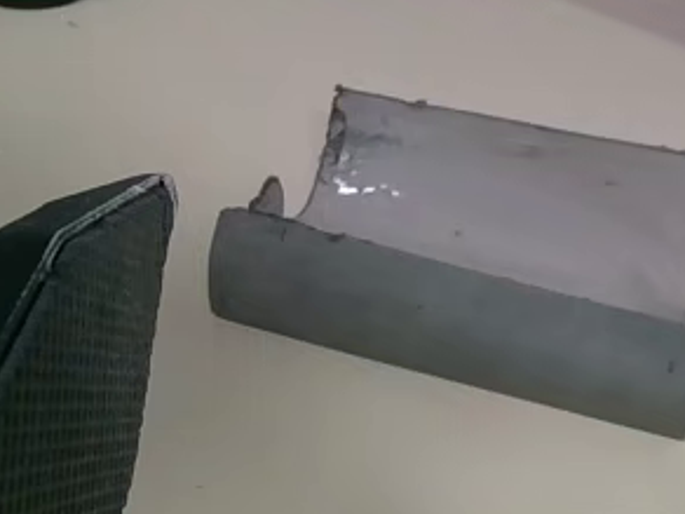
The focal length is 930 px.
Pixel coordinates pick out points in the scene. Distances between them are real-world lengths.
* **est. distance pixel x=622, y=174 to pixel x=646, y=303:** 47 millimetres
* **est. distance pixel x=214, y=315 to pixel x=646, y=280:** 149 millimetres
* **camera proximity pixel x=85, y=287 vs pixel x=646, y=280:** pixel x=85, y=287
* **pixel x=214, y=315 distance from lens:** 304 millimetres
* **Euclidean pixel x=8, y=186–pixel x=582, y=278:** 220 millimetres
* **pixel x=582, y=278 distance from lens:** 323 millimetres
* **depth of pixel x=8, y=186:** 363 millimetres
